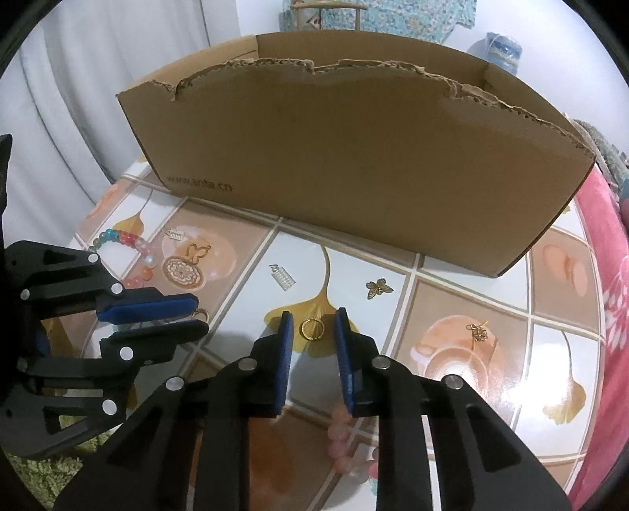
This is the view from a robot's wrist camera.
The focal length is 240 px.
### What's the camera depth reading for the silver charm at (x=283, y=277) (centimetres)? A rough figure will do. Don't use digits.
fifteen centimetres

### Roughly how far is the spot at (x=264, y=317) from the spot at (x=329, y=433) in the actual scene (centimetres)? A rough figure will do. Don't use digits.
seven centimetres

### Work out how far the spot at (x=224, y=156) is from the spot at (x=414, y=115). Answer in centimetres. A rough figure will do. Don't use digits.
eleven centimetres

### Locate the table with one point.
(x=452, y=307)

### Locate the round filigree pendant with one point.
(x=184, y=270)

